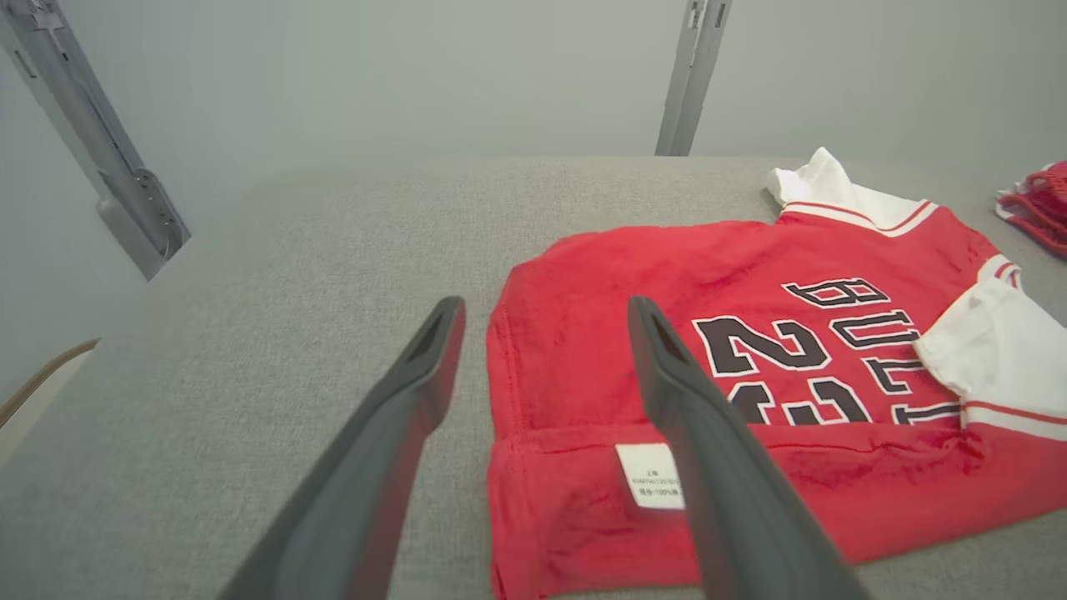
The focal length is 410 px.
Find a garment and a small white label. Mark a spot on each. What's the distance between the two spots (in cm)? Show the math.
Garment: at (802, 298), depth ≈ 28.2 cm
Small white label: at (646, 459), depth ≈ 18.3 cm
Gap across the image ≈ 15.4 cm
Depth gap = 28.2 − 18.3 = 9.9 cm
Distance = √(gap across the image² + depth gap²) = √(15.4² + 9.9²) = 18.3 cm
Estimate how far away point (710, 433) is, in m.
0.07
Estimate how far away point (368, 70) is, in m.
0.66
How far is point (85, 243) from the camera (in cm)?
57.4
